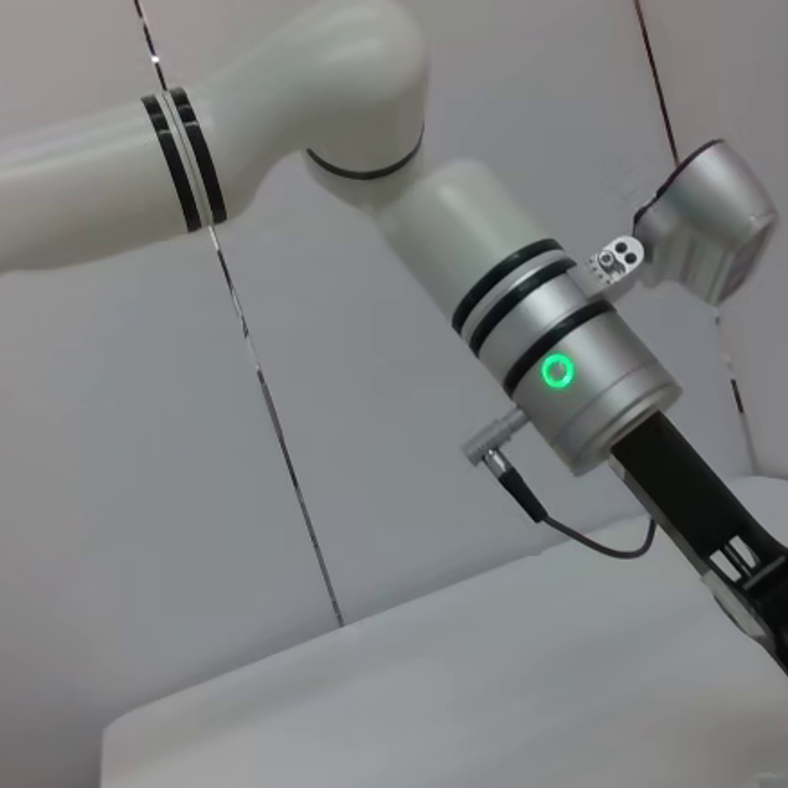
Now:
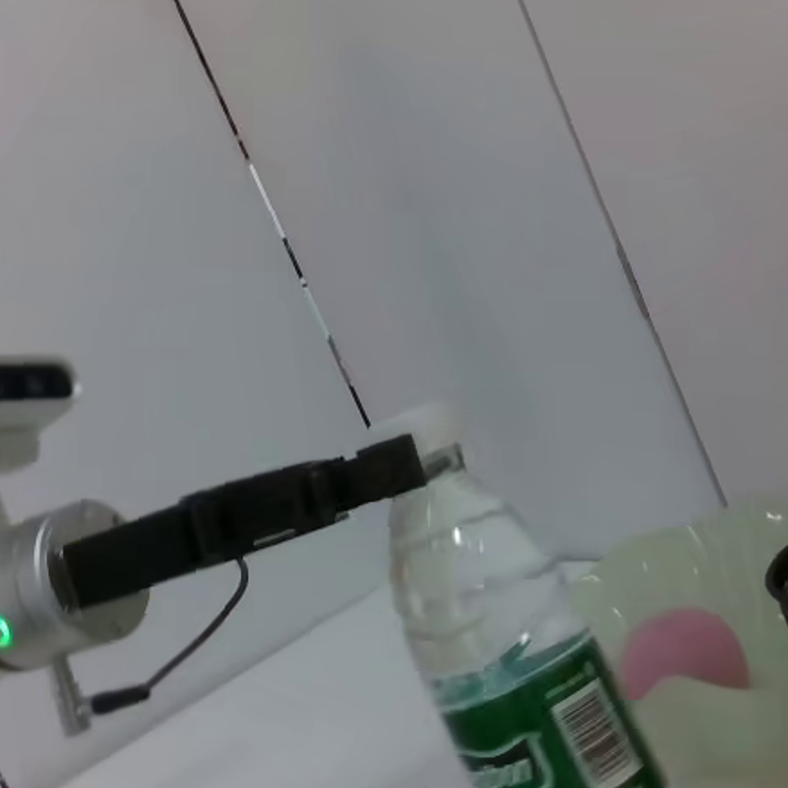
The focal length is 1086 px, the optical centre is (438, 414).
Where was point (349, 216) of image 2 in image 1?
[747, 105]
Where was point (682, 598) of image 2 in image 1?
out of view
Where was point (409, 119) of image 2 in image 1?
out of view
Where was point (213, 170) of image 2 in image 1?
[608, 41]
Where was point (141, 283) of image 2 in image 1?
[519, 154]
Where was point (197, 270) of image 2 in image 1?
[574, 146]
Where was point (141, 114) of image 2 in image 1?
out of view
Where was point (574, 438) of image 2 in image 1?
out of view
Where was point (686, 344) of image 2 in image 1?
out of view
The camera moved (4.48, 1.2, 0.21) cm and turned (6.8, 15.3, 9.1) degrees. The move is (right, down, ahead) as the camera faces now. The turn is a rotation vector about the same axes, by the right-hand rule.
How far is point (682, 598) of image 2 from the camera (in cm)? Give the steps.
Match in image 1: out of view, so can't triangulate
Depth ≈ 60.9 cm
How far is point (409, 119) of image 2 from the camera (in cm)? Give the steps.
Match in image 1: out of view, so can't triangulate
Depth ≈ 77.3 cm
